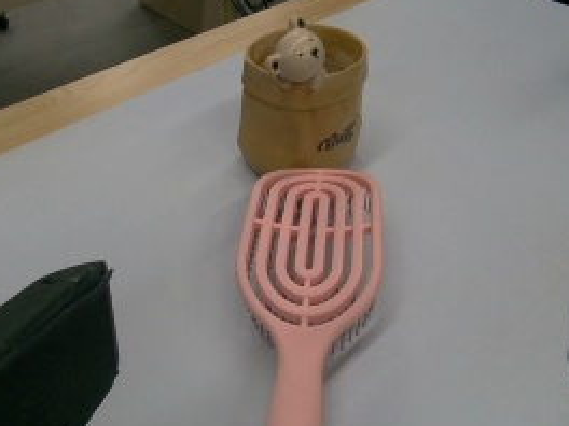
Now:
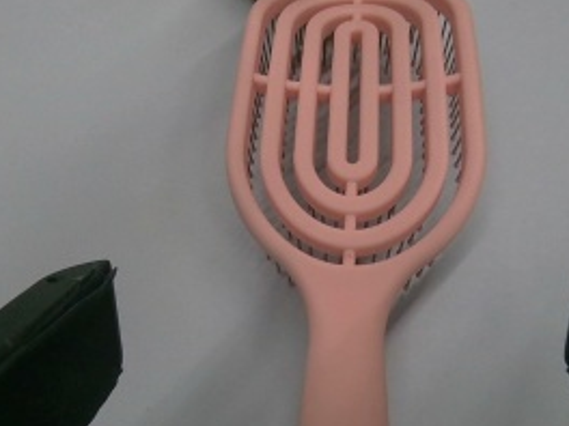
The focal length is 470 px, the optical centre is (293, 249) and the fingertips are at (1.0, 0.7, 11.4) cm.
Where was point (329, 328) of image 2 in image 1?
[290, 364]
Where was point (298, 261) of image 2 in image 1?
[274, 322]
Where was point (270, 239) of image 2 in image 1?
[258, 310]
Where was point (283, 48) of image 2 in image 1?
[273, 205]
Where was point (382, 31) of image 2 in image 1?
[331, 198]
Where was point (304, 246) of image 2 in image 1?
[279, 315]
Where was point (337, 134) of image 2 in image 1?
[300, 253]
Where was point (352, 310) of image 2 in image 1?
[304, 351]
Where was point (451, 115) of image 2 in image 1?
[366, 245]
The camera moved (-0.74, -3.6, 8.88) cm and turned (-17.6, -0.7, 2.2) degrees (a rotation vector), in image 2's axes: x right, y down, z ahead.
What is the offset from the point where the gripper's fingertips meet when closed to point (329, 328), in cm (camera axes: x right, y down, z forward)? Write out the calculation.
In image 1: (290, 364)
Lens distortion: small
Corrected for the turn = (290, 364) rotated by (17.6, 0.7, -2.2) degrees = (297, 217)
Disparity in y = 217 - 328 = -111 px
Pixels from centre = 217 - 249 = -32 px
Depth = (focal length * move down - pixels from centre * move ahead) / disparity = (470 * (-3.6) - (-32) * 8.88) / (-111) = (-1692 - (-284.16)) / (-111) = -1407.84 / (-111) = 12.7 cm
Right of the camera = (x - centre x) * depth / focal length = (329 - 293) * 12.7 / 470 = 1.0 cm
Down from the camera = (y - centre y) * depth / focal length = (328 - 249) * 12.7 / 470 = 2.1 cm
From the fingertips = (right, down, depth) - fingertips = (1.0, 2.1, 12.7) - (1.0, 0.7, 11.4) = (0.0, 1.4, 1.3) cm
Between the fingers? maybe
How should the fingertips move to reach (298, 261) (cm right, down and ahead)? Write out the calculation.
In image 1: (274, 322)
Lens distortion: small
Corrected for the turn = (274, 322) rotated by (17.6, 0.7, -2.2) degrees = (280, 177)
Disparity in y = 177 - 261 = -84 px
Pixels from centre = 177 - 249 = -72 px
Depth = (focal length * move down - pixels from centre * move ahead) / disparity = (470 * (-3.6) - (-72) * 8.88) / (-84) = (-1692 - (-639.36)) / (-84) = -1052.64 / (-84) = 12.5 cm
Right of the camera = (x - centre x) * depth / focal length = (298 - 293) * 12.5 / 470 = 0.1 cm
Down from the camera = (y - centre y) * depth / focal length = (261 - 249) * 12.5 / 470 = 0.3 cm
From the fingertips = (right, down, depth) - fingertips = (0.1, 0.3, 12.5) - (1.0, 0.7, 11.4) = (-0.9, -0.4, 1.1) cm
Between the fingers? maybe
